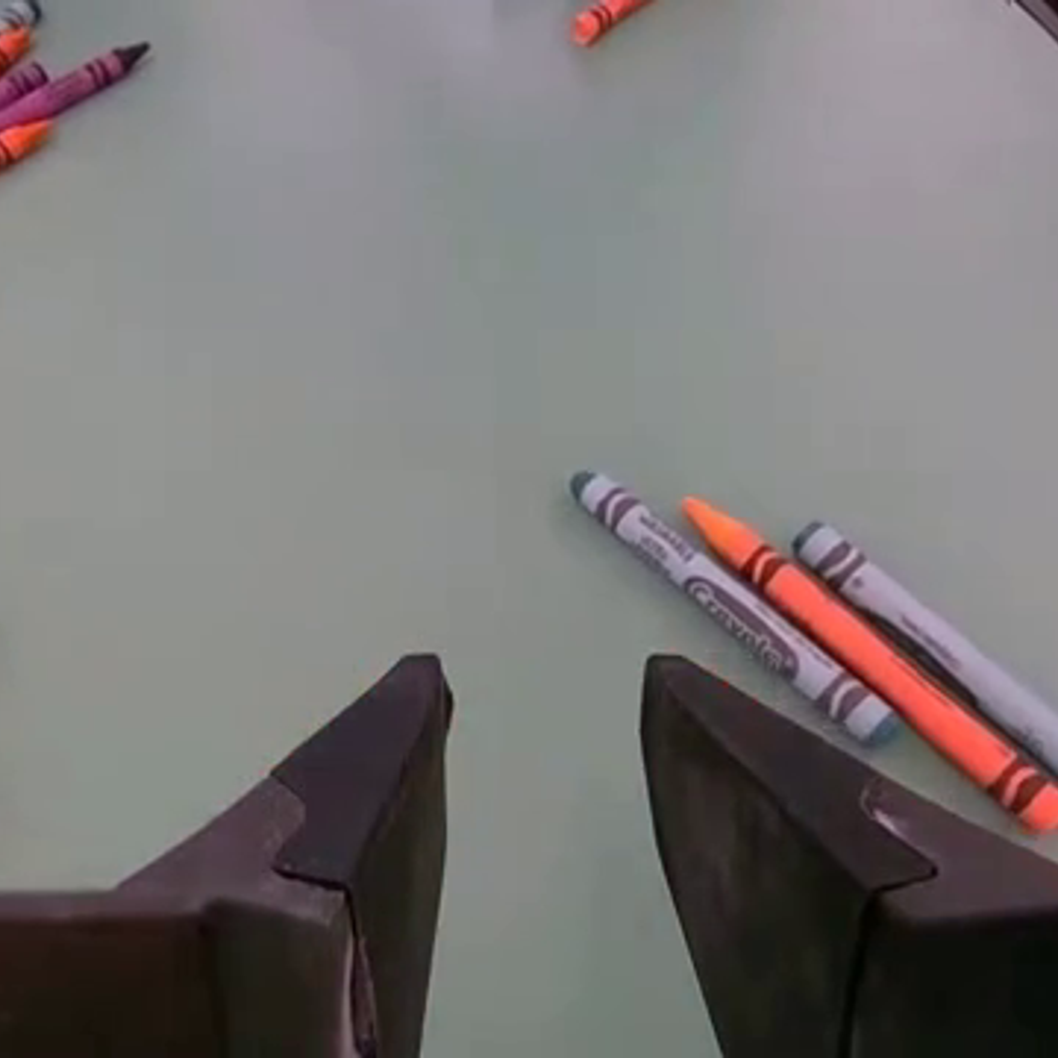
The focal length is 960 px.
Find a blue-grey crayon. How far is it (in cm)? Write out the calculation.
Pixel: (756, 627)
Edge pixels: (575, 476), (886, 735)
Apparent size = sqrt((886 - 575)^2 + (735 - 476)^2) = 405 px
Actual size: about 8.4 cm
Distance = focal length * actual size / apparent size = 960 * 8.4 / 405 = 19.9 cm
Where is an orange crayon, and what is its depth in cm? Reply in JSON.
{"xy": [821, 615], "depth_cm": 19.4}
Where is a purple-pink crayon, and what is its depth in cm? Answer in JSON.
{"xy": [110, 69], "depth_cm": 33.0}
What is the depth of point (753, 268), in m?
0.260
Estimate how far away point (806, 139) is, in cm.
28.8
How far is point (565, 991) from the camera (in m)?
0.165
